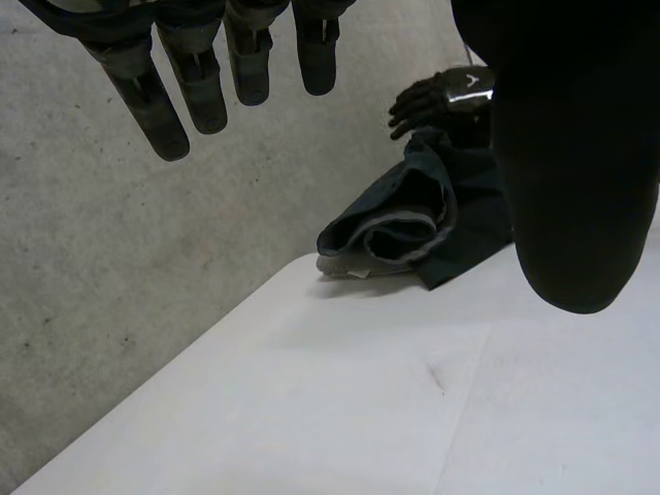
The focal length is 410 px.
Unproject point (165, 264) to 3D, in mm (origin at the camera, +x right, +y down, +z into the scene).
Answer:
(-300, 24, 731)

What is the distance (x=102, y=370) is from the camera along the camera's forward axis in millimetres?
623

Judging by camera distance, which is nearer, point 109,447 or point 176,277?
point 109,447

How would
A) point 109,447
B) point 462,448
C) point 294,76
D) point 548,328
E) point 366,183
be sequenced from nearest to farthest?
1. point 462,448
2. point 548,328
3. point 109,447
4. point 294,76
5. point 366,183

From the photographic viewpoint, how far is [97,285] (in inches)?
25.04

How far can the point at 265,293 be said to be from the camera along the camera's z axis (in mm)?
834

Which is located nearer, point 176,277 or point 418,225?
point 418,225

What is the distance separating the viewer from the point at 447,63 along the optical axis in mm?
2128

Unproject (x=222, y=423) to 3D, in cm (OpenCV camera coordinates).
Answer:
(-12.3, 19.6, 45.7)

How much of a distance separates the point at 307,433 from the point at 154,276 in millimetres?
458

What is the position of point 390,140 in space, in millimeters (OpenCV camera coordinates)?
(218, -406, 1489)

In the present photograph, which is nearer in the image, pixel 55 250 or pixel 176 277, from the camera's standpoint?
pixel 55 250

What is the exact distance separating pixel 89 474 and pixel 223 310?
37.5 cm

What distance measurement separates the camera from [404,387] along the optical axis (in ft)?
1.28

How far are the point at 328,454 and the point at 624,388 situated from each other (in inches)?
9.28

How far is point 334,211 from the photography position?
116.0cm

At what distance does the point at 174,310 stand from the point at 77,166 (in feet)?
0.94

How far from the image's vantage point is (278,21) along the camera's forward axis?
1.08m

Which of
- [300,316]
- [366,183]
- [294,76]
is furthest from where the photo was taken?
[366,183]

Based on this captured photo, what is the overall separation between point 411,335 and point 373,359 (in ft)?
0.17

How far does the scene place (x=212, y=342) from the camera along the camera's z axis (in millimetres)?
703

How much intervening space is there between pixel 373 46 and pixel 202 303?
1.19m

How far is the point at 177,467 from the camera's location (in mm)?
415
